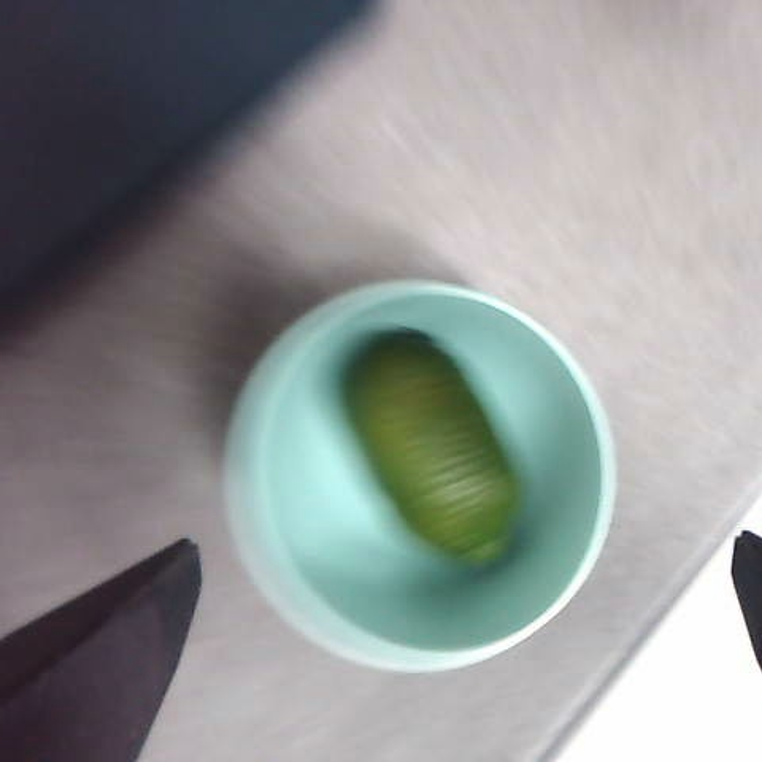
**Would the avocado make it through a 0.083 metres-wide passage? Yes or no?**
yes

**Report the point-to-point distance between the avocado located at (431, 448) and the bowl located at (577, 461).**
around 0.054 metres

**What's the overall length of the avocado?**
around 0.086 metres

